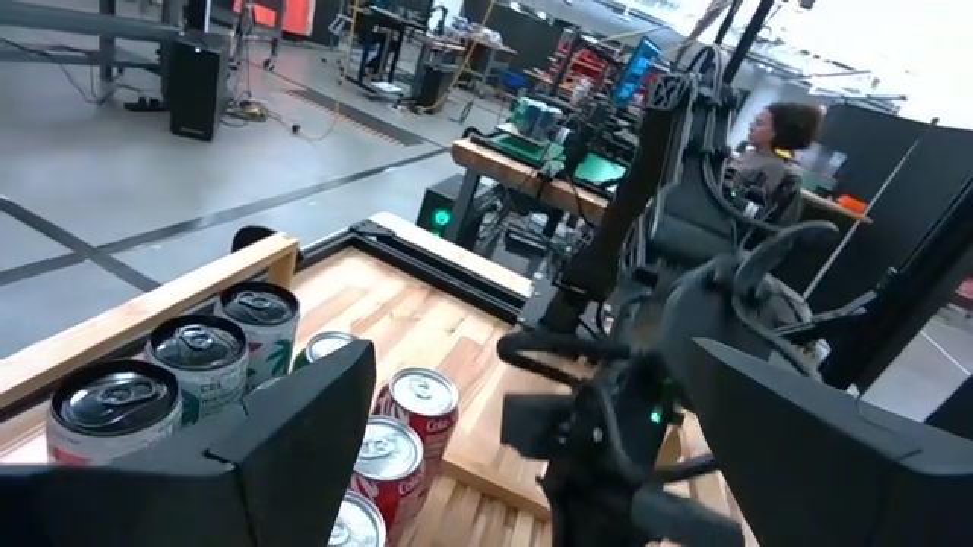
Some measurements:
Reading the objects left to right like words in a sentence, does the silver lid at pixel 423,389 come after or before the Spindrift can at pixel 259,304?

After.

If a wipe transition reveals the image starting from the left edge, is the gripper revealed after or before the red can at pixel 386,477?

After.

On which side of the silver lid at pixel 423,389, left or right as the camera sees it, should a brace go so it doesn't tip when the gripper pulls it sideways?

Right.

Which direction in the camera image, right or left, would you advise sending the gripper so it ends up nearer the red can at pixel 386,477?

Left.

